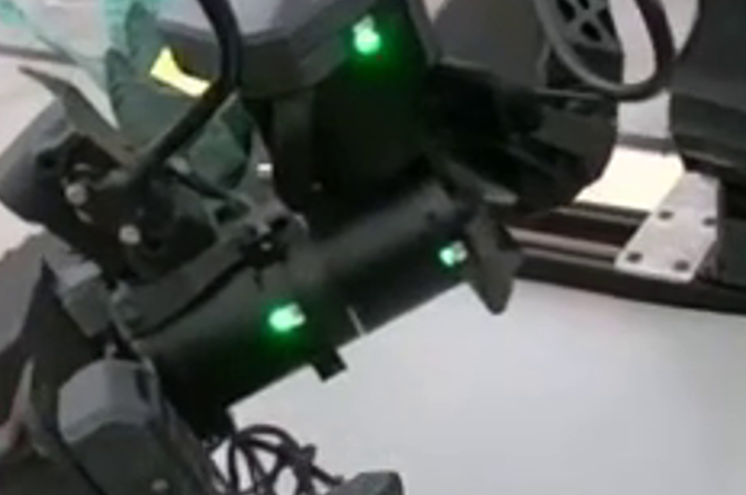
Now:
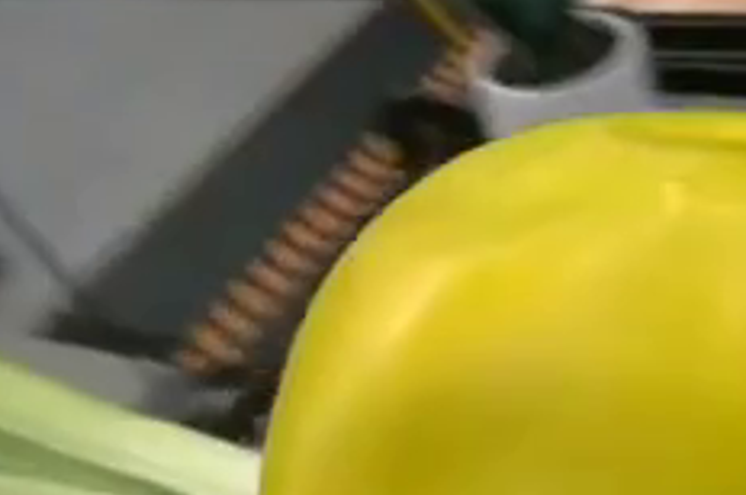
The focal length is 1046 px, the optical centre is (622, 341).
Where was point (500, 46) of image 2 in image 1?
hidden
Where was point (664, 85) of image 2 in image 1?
hidden
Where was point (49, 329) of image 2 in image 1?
out of view
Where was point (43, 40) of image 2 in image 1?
out of view
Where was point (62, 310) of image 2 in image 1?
out of view
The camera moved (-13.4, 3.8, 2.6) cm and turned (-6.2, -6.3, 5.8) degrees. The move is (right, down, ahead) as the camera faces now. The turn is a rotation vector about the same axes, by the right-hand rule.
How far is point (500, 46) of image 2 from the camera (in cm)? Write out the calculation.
In image 1: hidden, so can't triangulate
Depth ≈ 60.4 cm
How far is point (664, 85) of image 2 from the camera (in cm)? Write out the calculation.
In image 1: hidden, so can't triangulate
Depth ≈ 68.7 cm
